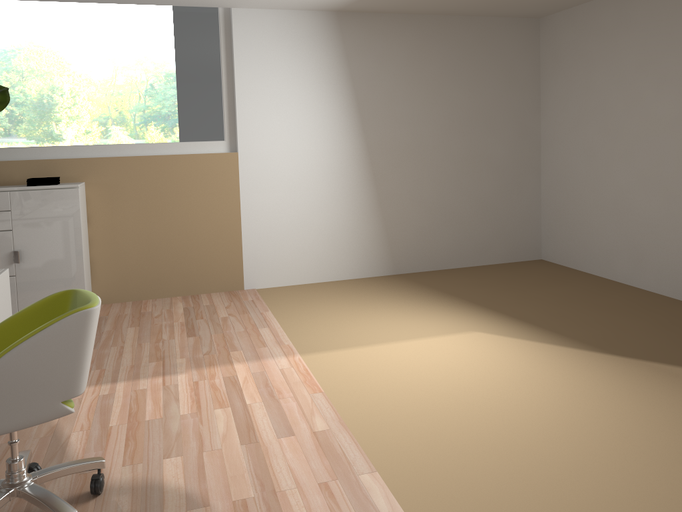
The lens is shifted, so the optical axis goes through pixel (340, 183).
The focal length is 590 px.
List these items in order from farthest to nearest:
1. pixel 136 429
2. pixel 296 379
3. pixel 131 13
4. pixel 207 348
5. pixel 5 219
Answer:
pixel 131 13
pixel 5 219
pixel 207 348
pixel 296 379
pixel 136 429

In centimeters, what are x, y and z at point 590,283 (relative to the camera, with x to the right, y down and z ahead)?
(230, 92, 540)

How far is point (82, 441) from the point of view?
2780 millimetres

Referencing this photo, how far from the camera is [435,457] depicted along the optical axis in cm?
254

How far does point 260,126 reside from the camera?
5513 mm

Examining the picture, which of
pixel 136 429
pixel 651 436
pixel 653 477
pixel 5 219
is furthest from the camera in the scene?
pixel 5 219

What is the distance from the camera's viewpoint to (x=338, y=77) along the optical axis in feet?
18.7

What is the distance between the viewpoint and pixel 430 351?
380cm

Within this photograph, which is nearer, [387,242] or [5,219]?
[5,219]

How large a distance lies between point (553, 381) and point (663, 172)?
8.18 feet

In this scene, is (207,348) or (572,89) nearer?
(207,348)

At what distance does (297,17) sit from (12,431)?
14.3ft

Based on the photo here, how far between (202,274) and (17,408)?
135 inches

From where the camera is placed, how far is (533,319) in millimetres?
4399

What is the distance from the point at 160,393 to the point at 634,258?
4143 mm

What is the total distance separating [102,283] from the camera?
5.19m

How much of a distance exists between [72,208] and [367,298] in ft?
8.42

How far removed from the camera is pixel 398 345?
13.0 ft

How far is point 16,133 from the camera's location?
5.02 metres

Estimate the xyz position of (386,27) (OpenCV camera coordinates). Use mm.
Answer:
(453, -1553, 5826)

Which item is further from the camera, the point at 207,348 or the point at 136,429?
the point at 207,348

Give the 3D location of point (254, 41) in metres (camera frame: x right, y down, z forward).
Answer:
(-0.80, -1.32, 5.45)

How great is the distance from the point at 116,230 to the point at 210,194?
0.87 metres
